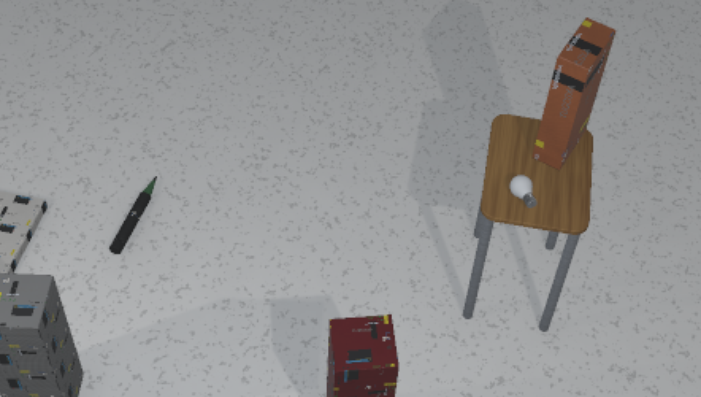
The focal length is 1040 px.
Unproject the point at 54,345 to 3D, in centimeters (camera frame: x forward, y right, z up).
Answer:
(124.1, -33.8, -16.9)

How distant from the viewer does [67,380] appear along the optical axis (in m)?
1.307

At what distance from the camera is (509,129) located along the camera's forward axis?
1.358 m

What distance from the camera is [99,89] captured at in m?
1.713

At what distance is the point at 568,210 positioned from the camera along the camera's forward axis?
1.274 m

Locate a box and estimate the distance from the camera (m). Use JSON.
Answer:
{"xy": [360, 381], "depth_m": 1.195}

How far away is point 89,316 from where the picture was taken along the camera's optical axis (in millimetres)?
1443

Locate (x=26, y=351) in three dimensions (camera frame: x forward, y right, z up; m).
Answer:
(1.211, -0.361, -0.171)

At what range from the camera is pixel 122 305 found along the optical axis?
1.455 m

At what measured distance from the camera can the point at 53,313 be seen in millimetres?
1227

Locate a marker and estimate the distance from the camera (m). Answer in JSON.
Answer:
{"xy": [132, 219], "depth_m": 1.528}

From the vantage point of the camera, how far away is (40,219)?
5.057 ft
